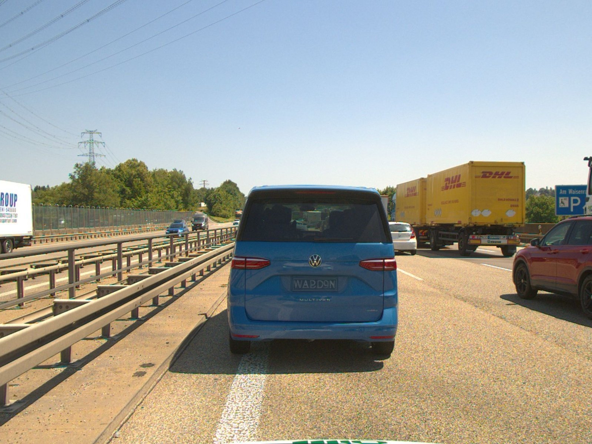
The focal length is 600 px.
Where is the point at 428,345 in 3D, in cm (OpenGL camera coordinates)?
(164, -146, -739)

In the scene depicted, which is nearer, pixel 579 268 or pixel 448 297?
pixel 579 268

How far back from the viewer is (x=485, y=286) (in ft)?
46.5

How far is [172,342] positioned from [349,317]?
89.0 inches

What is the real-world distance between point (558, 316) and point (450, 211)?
19.8 metres

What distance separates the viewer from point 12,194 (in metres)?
33.5

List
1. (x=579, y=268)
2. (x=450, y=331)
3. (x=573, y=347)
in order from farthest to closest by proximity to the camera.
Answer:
(x=579, y=268) → (x=450, y=331) → (x=573, y=347)

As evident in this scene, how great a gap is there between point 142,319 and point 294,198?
3527 millimetres

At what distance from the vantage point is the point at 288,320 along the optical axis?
6134 millimetres

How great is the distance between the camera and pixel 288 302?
6.09 metres

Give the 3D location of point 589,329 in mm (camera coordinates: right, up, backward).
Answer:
(4234, -1477, -8554)

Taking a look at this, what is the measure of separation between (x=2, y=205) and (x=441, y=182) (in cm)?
2331

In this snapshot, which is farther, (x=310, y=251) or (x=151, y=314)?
(x=151, y=314)

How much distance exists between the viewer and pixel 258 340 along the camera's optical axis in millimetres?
6087

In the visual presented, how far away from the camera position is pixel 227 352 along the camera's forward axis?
6.06m

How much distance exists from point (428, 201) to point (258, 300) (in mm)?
28329

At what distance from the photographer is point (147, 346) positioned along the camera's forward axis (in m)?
6.82

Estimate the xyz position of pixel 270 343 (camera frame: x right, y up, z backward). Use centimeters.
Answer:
(-31, -139, -720)

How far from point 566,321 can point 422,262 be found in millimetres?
12950

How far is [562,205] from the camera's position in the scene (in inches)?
1399

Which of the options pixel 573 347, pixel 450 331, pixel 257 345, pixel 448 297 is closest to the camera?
pixel 257 345

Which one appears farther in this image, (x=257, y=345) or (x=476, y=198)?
(x=476, y=198)

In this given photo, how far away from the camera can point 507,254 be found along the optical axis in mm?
27482
